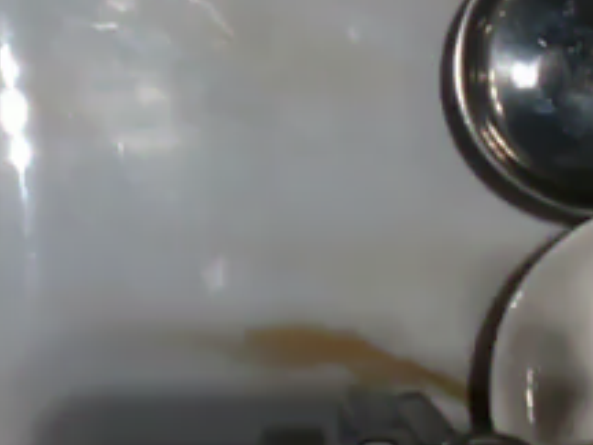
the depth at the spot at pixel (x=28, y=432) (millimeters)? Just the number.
322
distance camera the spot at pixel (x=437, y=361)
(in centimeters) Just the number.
34.0
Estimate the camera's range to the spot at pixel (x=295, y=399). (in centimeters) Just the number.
33.4
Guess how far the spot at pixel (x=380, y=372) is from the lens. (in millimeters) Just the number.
338
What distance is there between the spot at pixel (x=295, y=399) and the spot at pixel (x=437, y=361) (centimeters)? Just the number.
4.0
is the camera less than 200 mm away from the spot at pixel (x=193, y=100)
no
